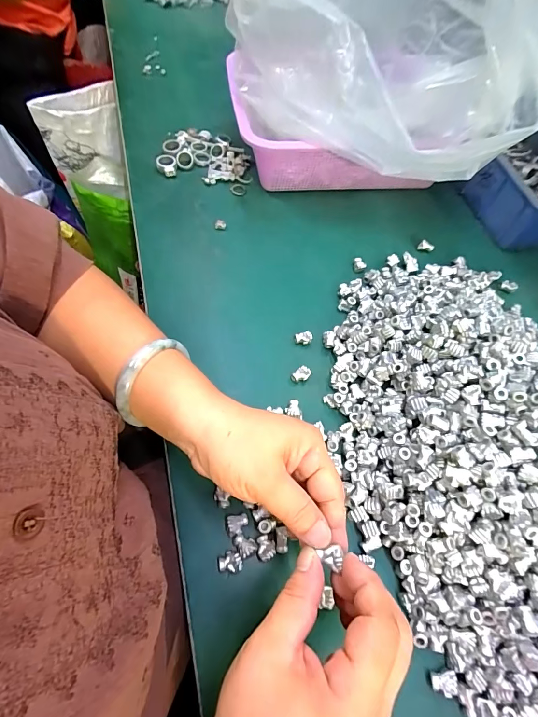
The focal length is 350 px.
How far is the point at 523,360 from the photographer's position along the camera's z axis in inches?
11.70

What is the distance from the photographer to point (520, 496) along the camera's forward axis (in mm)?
244

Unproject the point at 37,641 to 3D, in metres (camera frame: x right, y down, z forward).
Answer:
(-0.094, 0.115, 0.141)

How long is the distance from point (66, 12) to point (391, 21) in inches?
29.36

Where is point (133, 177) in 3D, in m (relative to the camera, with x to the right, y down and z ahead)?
(-0.176, -0.235, 0.457)

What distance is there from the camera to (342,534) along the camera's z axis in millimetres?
211

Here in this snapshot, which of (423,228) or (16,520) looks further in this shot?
(423,228)

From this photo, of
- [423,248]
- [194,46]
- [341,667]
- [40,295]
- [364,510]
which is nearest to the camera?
[341,667]

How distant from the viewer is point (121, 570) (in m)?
0.20

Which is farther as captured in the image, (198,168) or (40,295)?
(198,168)

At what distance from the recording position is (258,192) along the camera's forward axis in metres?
0.47

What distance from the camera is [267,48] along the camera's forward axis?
0.37 m

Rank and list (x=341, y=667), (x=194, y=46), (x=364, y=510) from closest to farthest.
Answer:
1. (x=341, y=667)
2. (x=364, y=510)
3. (x=194, y=46)

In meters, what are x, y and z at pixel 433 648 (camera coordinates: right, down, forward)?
(0.115, 0.202, 0.244)

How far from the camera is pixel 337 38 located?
33.6 cm

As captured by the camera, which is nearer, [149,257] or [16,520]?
[16,520]

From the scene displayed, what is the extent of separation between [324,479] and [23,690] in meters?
0.16

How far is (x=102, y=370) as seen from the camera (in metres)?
0.25

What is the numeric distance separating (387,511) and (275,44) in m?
0.46

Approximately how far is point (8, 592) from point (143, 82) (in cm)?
67.9

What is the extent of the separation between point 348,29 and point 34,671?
50.1cm

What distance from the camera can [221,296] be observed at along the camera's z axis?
38.5cm

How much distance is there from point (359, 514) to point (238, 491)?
4.78 inches
